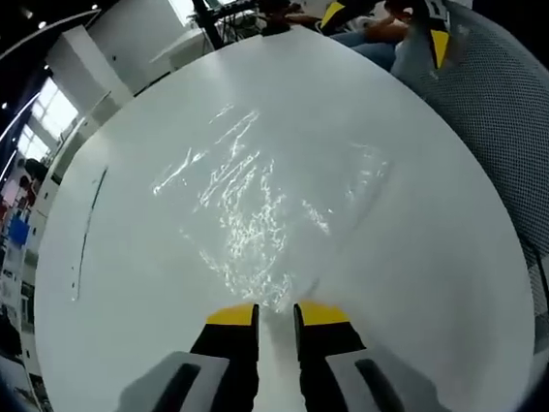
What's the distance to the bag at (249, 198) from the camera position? about 19.0 cm
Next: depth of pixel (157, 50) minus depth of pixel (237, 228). about 259.8 cm
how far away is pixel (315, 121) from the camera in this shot about 21.7 cm
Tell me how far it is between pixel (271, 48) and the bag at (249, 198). about 43.1 cm
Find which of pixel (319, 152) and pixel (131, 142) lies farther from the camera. pixel (131, 142)
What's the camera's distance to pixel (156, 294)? about 16.7 cm
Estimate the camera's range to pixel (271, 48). about 39.6 cm
